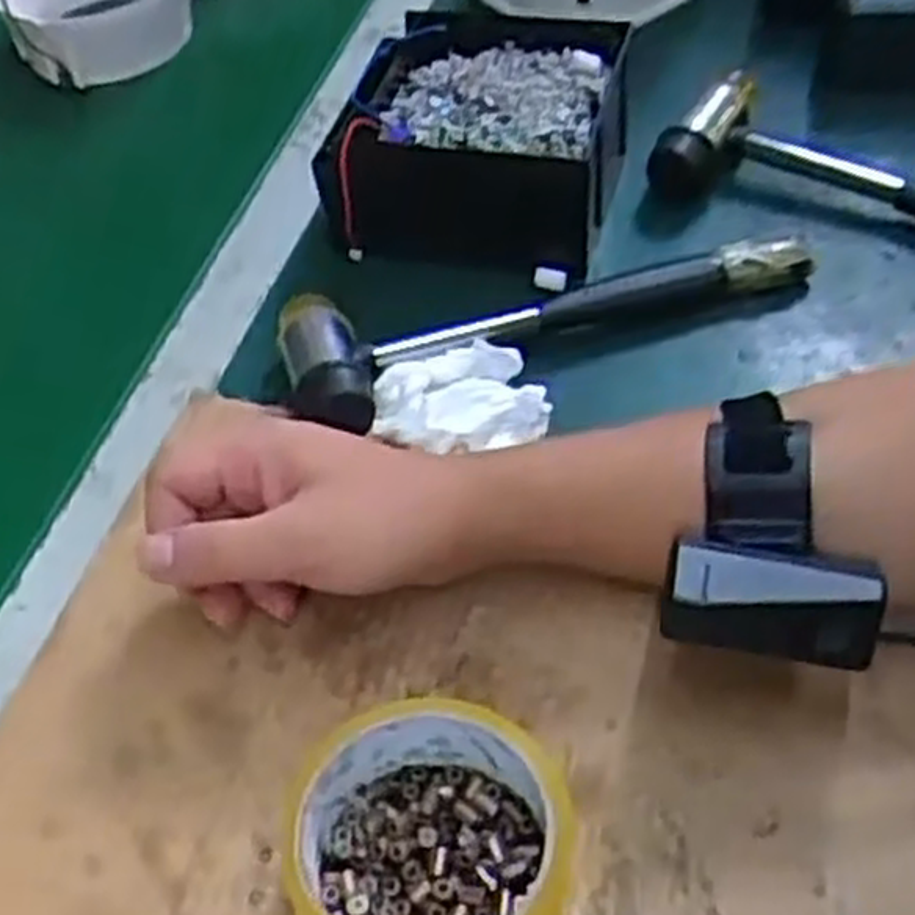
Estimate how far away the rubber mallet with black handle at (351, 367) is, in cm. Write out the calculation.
Edge pixels: (277, 334), (813, 270)
Physical span ≈ 25.3 cm
Span in pixels = sqrt((813 - 277)^2 + (334 - 270)^2) = 540 px
Focal length ≈ 1200 px
Depth = focal length * physical span / span in pixels = 1200 * 25.3 / 540 = 56.2 cm
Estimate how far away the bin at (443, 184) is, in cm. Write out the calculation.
Edge pixels: (311, 162), (623, 162)
Physical span ≈ 16.1 cm
Span in pixels = 623 - 311 = 312 px
Depth = focal length * physical span / span in pixels = 1200 * 16.1 / 312 = 61.9 cm
